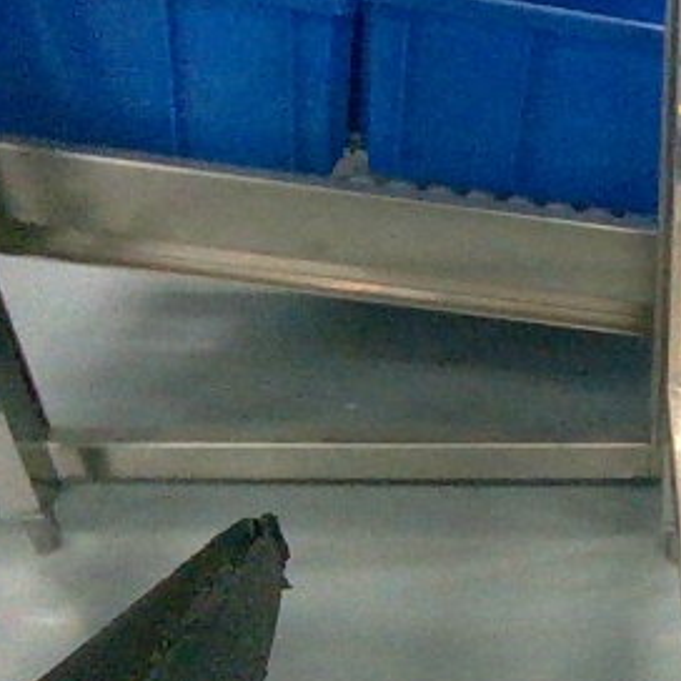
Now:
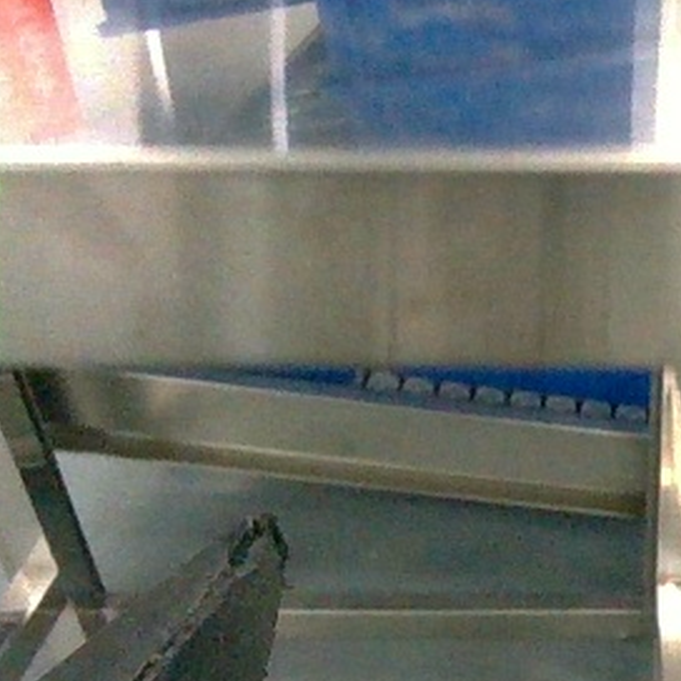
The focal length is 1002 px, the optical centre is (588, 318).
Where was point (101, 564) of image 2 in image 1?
[51, 414]
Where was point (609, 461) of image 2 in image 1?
[613, 267]
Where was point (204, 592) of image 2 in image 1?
on the gripper
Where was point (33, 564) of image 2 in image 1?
out of view
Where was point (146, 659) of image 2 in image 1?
on the gripper
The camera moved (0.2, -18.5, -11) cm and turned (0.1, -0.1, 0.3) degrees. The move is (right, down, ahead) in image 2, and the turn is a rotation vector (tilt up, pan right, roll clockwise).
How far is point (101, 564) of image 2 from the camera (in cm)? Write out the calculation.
Match in image 1: (51, 414)
Lens distortion: small
Without the rotation = (51, 414) rotated by (-0.1, 0.1, -0.3) degrees = (54, 418)
Shift in y = 418 - 564 = -146 px
Pixels from centre = 418 - 318 = 100 px
Depth = (focal length * move down - pixels from centre * move ahead) / shift = (1002 * (-18.5) - 100 * (-11)) / (-146) = (-18537 - (-1100)) / (-146) = -17437 / (-146) = 119.4 cm
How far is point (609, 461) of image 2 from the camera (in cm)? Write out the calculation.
Match in image 1: (613, 267)
Lens distortion: small
Without the rotation = (613, 267) rotated by (-0.1, 0.1, -0.3) degrees = (614, 269)
Shift in y = 269 - 461 = -192 px
Pixels from centre = 269 - 318 = -49 px
Depth = (focal length * move down - pixels from centre * move ahead) / shift = (1002 * (-18.5) - (-49) * (-11)) / (-192) = (-18537 - 539) / (-192) = -19076 / (-192) = 99.4 cm
